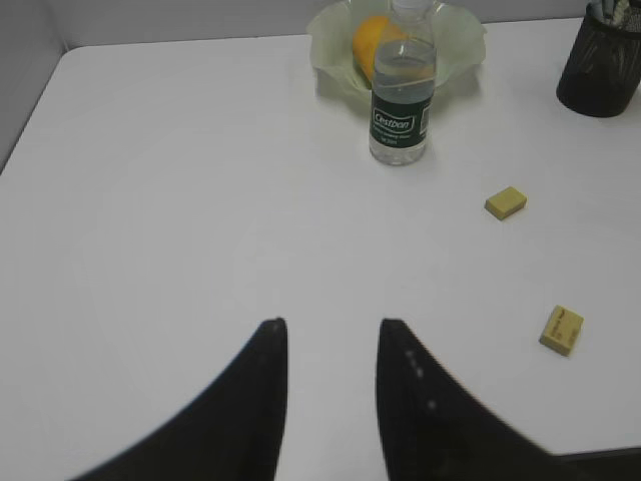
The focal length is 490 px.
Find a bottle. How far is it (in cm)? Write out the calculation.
Pixel: (406, 52)
Endpoints: (373, 79), (433, 84)
Size in the image = sqrt((433 - 373)^2 + (84 - 79)^2) = 60 px
Real size: about 5.5 cm
Distance = focal length * real size / size in the image = 490 * 5.5 / 60 = 44.9 cm
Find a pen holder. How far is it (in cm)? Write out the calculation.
Pixel: (602, 74)
Endpoints: (587, 114), (622, 21)
Size in the image = sqrt((622 - 587)^2 + (114 - 21)^2) = 99 px
Real size: about 10.2 cm
Distance = focal length * real size / size in the image = 490 * 10.2 / 99 = 50.5 cm
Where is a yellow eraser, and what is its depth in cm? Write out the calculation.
Pixel: (562, 331)
Endpoints: (553, 349), (571, 312)
Size in the image = sqrt((571 - 553)^2 + (349 - 312)^2) = 41 px
Real size: about 3.2 cm
Distance = focal length * real size / size in the image = 490 * 3.2 / 41 = 38.2 cm
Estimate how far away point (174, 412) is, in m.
0.344
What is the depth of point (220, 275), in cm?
42.1
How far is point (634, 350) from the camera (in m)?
0.366
